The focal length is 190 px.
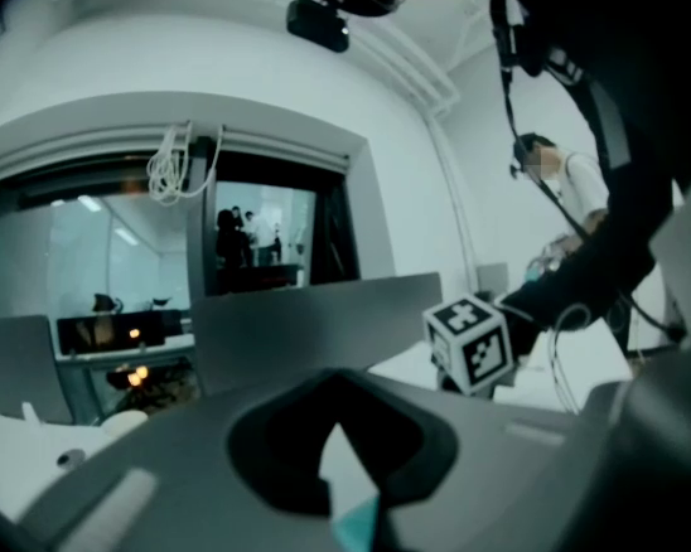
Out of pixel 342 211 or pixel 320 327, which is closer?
pixel 320 327

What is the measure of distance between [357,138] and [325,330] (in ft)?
3.30

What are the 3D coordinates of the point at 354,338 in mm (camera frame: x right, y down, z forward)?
(25, 160, 470)

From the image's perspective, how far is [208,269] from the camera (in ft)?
2.09

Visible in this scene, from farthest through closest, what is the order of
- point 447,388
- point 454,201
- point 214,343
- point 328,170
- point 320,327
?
1. point 454,201
2. point 328,170
3. point 320,327
4. point 214,343
5. point 447,388

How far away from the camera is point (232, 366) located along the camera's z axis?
313 millimetres

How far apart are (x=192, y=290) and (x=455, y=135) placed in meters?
2.61

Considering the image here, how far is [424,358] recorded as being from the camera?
1.649ft

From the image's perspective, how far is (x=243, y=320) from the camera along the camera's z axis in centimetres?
33.6

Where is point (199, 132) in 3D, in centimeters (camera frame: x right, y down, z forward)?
(-64.2, -64.7, 59.1)

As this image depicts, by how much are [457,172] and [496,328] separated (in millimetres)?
2049

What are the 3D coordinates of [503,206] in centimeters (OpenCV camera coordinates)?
(147.7, -64.9, 143.1)

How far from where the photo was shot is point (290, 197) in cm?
119.2

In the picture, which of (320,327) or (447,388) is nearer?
(447,388)

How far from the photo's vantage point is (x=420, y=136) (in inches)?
57.44

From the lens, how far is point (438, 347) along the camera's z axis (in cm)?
20.2

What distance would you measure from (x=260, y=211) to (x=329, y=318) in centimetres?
95.0

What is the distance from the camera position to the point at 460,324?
0.18 m

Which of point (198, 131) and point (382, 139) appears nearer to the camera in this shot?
point (198, 131)

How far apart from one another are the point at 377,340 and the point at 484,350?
0.37 metres

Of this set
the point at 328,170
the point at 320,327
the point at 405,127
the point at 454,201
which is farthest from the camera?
the point at 454,201

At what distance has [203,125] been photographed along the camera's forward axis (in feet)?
1.85

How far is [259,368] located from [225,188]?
103.9cm
